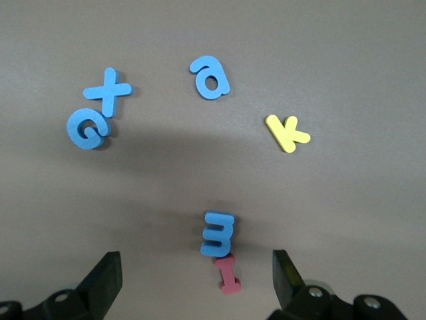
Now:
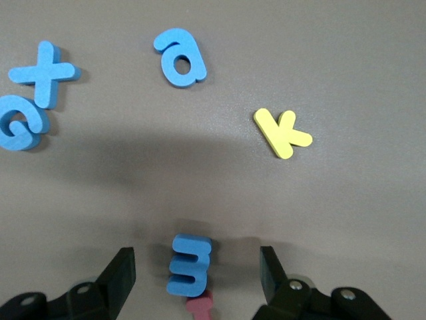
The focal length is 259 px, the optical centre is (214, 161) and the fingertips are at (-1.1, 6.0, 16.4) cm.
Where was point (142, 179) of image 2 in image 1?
[181, 169]
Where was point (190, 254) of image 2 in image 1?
[218, 225]
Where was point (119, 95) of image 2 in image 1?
[163, 106]
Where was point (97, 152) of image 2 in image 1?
[146, 149]
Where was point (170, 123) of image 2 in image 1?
[202, 126]
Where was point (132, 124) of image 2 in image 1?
[173, 127]
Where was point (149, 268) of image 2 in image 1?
[187, 235]
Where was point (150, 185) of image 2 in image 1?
[187, 173]
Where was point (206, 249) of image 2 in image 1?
[230, 221]
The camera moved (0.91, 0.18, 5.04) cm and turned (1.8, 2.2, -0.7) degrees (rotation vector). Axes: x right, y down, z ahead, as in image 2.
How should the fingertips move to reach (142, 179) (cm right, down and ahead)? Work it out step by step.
In image 1: (181, 169)
Lens distortion: small
Without the rotation = (181, 169) rotated by (-1.8, -2.2, 0.7) degrees = (171, 177)
Disparity in x = 171 - 142 = 29 px
Pixels from centre = 171 - 214 = -43 px
Depth = (focal length × move right - pixels from centre × move ahead) / disparity = (259 × 0.91 - (-43) × 5.04) / 29 = (235.69 - (-216.72)) / 29 = 452.41 / 29 = 15.6 cm
Right of the camera = (x - centre x) × depth / focal length = (142 - 214) × 15.6 / 259 = -4.3 cm
Down from the camera = (y - centre y) × depth / focal length = (179 - 161) × 15.6 / 259 = 1.1 cm
From the fingertips = (right, down, depth) - fingertips = (-4.3, 1.1, 15.6) - (-1.1, 6.0, 16.4) = (-3.2, -4.9, -0.8) cm
If I closed now, would that point be between the fingertips? no
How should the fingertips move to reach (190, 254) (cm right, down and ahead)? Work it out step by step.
In image 1: (218, 225)
Lens distortion: small
Without the rotation = (218, 225) rotated by (-1.8, -2.2, 0.7) degrees = (207, 234)
Disparity in y = 234 - 254 = -20 px
Pixels from centre = 234 - 161 = 73 px
Depth = (focal length × move down - pixels from centre × move ahead) / disparity = (259 × 0.18 - 73 × 5.04) / (-20) = (46.62 - 367.92) / (-20) = -321.3 / (-20) = 16.1 cm
Right of the camera = (x - centre x) × depth / focal length = (190 - 214) × 16.1 / 259 = -1.5 cm
Down from the camera = (y - centre y) × depth / focal length = (254 - 161) × 16.1 / 259 = 5.8 cm
From the fingertips = (right, down, depth) - fingertips = (-1.5, 5.8, 16.1) - (-1.1, 6.0, 16.4) = (-0.4, -0.2, -0.3) cm
If I closed now, would that point be between the fingertips? yes
